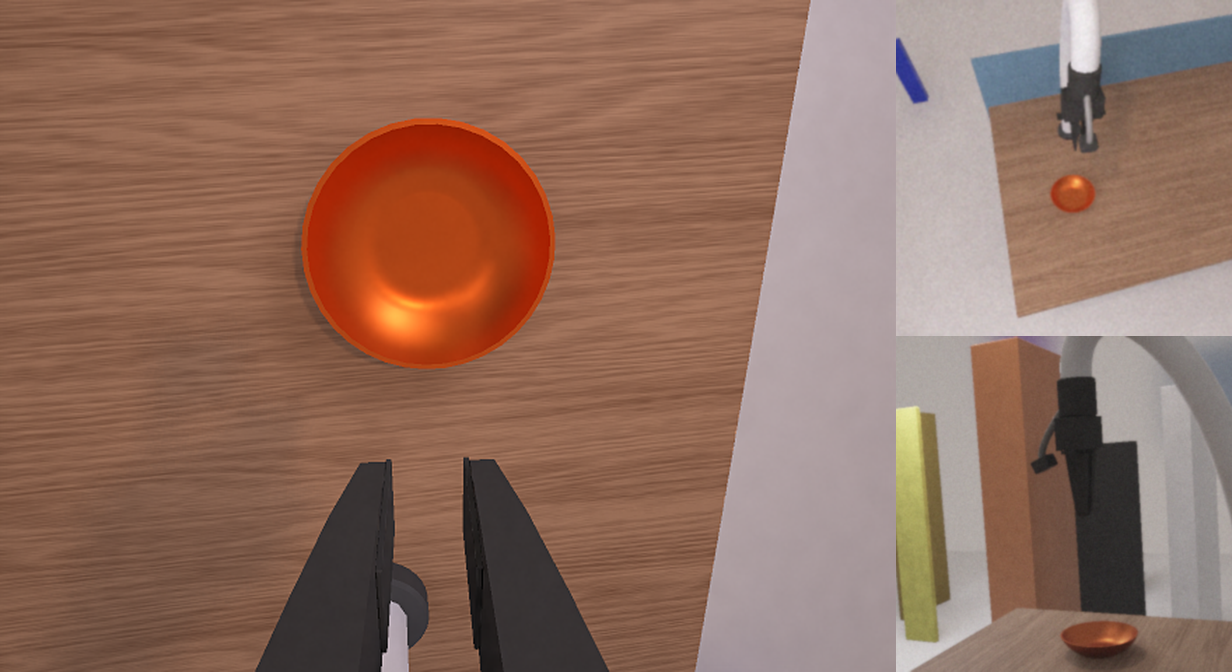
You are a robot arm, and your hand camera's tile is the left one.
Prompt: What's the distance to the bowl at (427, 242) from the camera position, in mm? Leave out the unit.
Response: 336

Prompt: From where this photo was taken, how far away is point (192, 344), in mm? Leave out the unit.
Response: 349

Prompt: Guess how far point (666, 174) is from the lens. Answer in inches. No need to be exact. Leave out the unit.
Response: 13

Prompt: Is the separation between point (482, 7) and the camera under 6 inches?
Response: No

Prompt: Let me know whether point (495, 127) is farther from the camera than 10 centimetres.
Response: Yes

